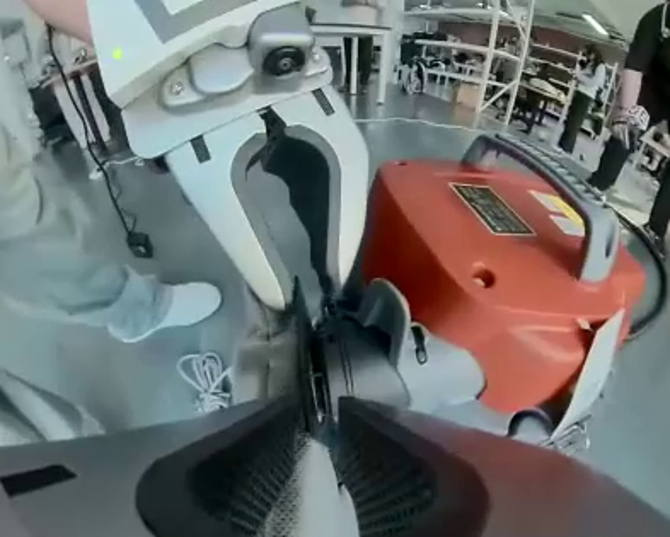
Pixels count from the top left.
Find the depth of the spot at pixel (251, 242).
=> Approx. 10.6 centimeters.
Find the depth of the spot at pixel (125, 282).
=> Approx. 44.4 centimeters.
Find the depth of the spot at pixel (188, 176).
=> Approx. 9.5 centimeters.
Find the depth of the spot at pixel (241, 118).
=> Approx. 9.8 centimeters.
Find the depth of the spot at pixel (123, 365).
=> Approx. 48.9 centimeters.
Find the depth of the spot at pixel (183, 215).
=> Approx. 92.5 centimeters.
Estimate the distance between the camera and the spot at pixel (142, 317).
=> Approx. 49.7 centimeters.
